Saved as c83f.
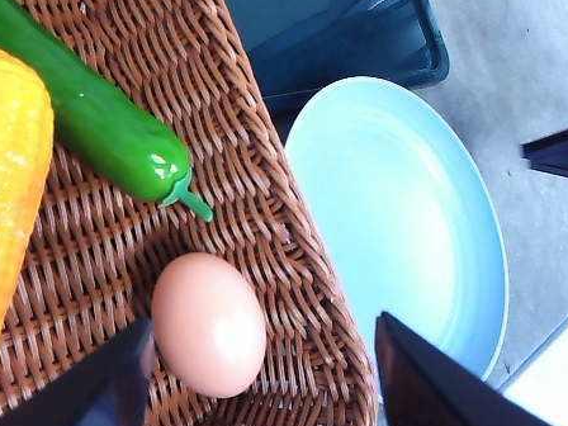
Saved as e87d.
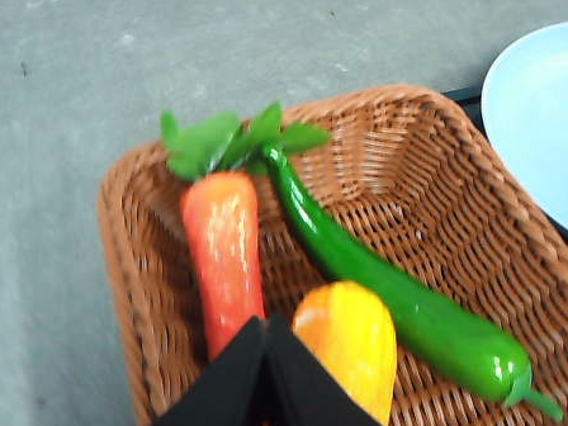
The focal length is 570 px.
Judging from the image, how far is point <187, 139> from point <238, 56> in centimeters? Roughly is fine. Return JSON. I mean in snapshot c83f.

{"estimate_cm": 4}

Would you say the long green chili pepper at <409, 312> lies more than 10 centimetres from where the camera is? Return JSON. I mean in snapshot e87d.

{"estimate": true}

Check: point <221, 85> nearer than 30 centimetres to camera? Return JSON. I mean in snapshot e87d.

{"estimate": false}

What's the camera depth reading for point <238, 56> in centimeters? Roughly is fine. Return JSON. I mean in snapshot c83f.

{"estimate_cm": 25}

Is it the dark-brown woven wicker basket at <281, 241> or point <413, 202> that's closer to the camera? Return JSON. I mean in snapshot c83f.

{"estimate": "dark-brown woven wicker basket at <281, 241>"}

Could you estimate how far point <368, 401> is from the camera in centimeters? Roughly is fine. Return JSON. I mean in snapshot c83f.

{"estimate_cm": 24}

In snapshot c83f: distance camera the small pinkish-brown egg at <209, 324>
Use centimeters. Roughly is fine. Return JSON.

{"estimate_cm": 22}

